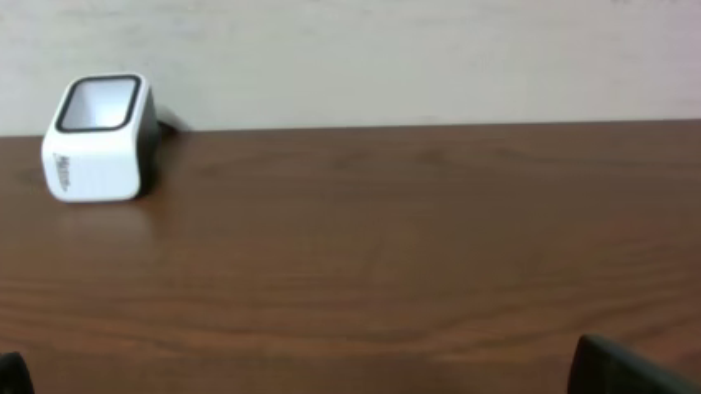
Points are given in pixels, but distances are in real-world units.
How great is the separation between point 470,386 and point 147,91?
1.310 ft

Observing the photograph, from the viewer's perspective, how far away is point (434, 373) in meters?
0.31

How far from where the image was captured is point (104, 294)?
368 millimetres

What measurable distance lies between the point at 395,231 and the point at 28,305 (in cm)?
27.8

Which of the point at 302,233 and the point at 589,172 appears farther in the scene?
the point at 589,172

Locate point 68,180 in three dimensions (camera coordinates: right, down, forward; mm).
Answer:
(-259, -15, 465)

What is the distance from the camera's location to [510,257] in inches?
16.02

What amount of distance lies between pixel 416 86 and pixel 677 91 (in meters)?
0.27

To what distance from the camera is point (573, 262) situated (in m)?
0.40

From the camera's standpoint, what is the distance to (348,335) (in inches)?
13.25

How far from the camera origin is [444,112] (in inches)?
23.91

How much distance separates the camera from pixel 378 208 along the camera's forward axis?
1.529 ft

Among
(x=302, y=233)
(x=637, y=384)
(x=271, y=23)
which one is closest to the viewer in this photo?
(x=637, y=384)

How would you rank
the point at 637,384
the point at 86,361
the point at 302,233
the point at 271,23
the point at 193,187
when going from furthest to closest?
the point at 271,23, the point at 193,187, the point at 302,233, the point at 86,361, the point at 637,384

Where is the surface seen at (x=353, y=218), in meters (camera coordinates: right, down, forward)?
(0.001, 0.018, 0.451)

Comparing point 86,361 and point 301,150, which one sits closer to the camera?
point 86,361

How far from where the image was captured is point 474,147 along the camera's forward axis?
0.56 metres

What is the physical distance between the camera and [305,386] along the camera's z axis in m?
0.30

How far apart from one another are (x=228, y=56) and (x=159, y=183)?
0.530ft

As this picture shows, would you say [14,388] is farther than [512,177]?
No

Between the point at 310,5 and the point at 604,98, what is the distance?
327 millimetres

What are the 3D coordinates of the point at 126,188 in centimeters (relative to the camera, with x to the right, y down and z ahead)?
(-20.7, -0.8, 47.3)

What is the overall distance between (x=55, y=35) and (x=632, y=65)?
61.2cm
